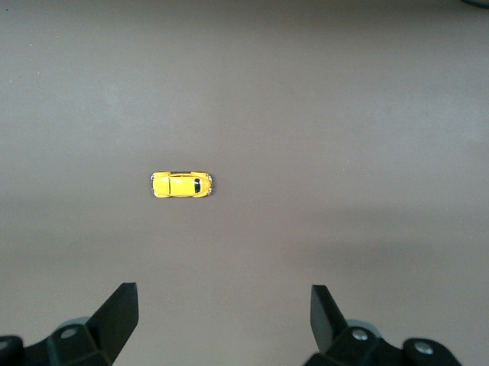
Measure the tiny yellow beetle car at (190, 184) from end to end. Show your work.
True size ≈ 10.9 cm
Edge pixels: (151, 184), (212, 184)
Apparent size = 212 - 151 = 61 px
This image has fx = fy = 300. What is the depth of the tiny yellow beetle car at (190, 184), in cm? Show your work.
Depth = focal length × true size / apparent size = 300 × 10.9 / 61 = 53.6 cm
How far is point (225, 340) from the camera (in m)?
0.593
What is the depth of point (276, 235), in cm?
56.6
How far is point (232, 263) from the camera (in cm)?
57.4
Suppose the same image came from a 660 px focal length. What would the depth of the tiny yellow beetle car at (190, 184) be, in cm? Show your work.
Depth = focal length × true size / apparent size = 660 × 10.9 / 61 = 117.9 cm
